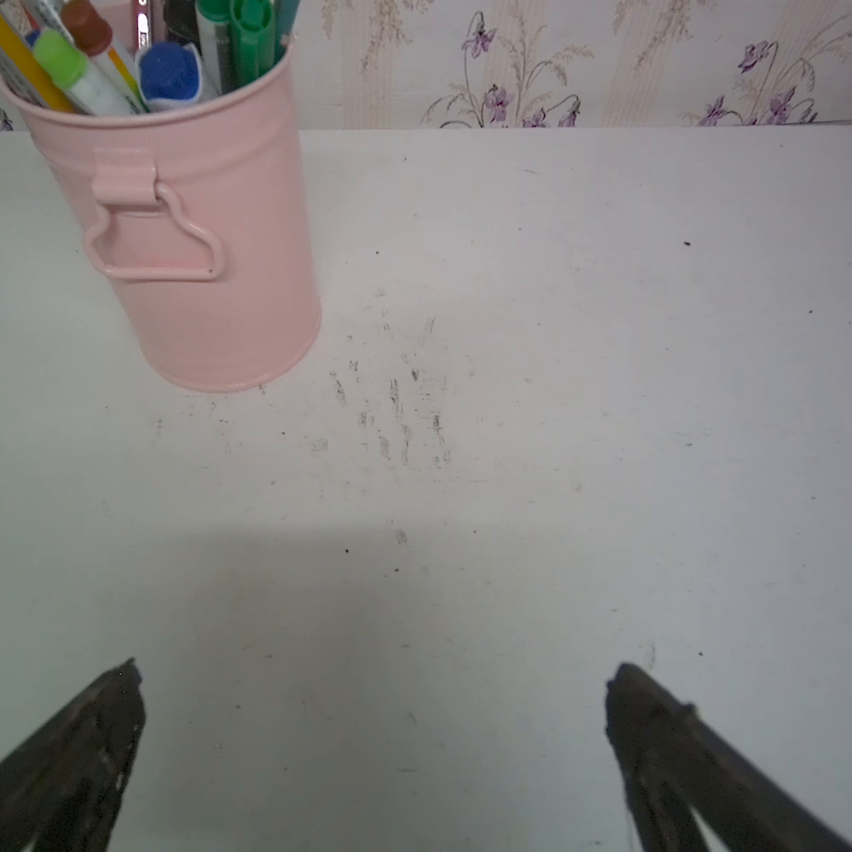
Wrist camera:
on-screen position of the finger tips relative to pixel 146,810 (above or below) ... above
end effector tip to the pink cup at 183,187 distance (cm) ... 14.4
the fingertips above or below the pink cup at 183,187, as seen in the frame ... below
